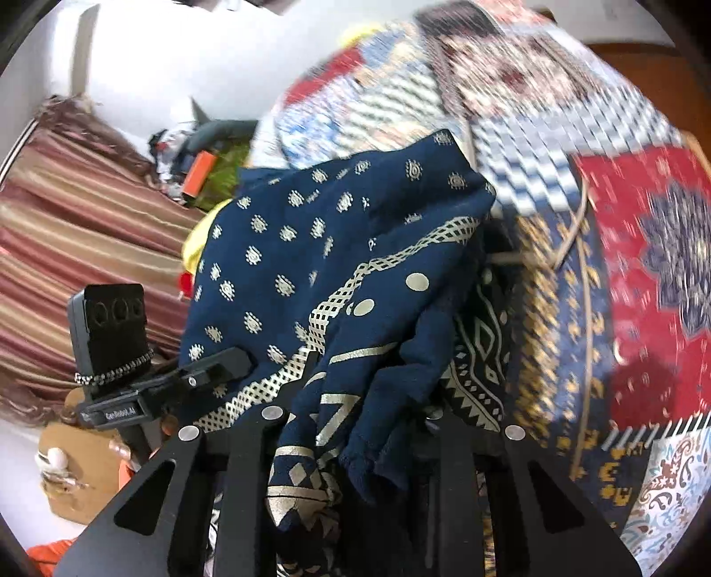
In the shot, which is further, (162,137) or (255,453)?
(162,137)

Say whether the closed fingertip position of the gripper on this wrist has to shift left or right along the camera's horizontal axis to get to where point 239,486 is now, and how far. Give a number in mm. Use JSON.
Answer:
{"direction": "left", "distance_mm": 27}

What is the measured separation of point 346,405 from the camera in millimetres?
79

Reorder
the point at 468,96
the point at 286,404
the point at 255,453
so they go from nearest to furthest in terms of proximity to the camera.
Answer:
the point at 255,453, the point at 286,404, the point at 468,96

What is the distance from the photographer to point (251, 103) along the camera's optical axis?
121.3 centimetres

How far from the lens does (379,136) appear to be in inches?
11.73

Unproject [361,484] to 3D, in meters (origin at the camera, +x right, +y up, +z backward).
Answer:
(0.004, -0.057, -0.067)

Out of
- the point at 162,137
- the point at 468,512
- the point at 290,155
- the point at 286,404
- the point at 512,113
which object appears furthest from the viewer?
the point at 162,137

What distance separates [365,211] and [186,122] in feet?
5.61

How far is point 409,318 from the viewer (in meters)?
0.09

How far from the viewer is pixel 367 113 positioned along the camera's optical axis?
0.34m

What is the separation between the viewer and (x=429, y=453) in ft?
0.22

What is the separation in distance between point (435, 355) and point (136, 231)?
186.2 cm

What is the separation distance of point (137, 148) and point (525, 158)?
2310 mm

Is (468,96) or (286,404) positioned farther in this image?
(468,96)

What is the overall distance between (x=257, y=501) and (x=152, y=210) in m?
1.88

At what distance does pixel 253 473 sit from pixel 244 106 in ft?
5.66

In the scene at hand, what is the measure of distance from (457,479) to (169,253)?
1.85 m

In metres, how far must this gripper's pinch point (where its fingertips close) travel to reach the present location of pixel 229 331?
0.08

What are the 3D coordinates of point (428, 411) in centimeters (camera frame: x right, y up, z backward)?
(2.6, -3.8, -8.0)

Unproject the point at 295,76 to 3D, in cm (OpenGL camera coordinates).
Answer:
(-26.9, 108.9, -104.6)

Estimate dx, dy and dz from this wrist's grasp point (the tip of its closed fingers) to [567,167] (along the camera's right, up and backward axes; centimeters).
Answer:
(16.9, 13.3, -1.5)

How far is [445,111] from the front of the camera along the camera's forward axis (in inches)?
10.77

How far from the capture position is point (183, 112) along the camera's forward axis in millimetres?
1157

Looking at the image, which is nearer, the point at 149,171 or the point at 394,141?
the point at 394,141

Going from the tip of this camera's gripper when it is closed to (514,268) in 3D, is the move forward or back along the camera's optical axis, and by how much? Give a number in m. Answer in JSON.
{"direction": "forward", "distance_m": 0.031}

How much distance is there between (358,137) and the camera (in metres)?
0.34
